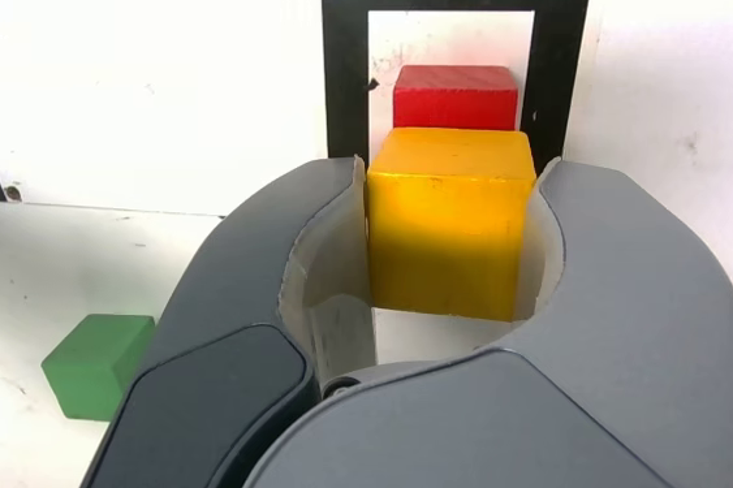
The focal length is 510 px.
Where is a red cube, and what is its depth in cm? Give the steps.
Pixel: (461, 98)
Endpoints: (393, 95), (517, 98)
Size in the image = √((517 - 393)² + (98 - 95)²) = 124 px
True size ≈ 3.9 cm
Depth = focal length × true size / size in the image = 510 × 3.9 / 124 = 16.0 cm
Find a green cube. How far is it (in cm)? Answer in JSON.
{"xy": [91, 368], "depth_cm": 24.6}
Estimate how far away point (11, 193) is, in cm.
25.5
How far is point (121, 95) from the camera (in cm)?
22.3
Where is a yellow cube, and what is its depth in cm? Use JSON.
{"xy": [447, 189], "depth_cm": 11.7}
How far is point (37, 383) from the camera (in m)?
0.32
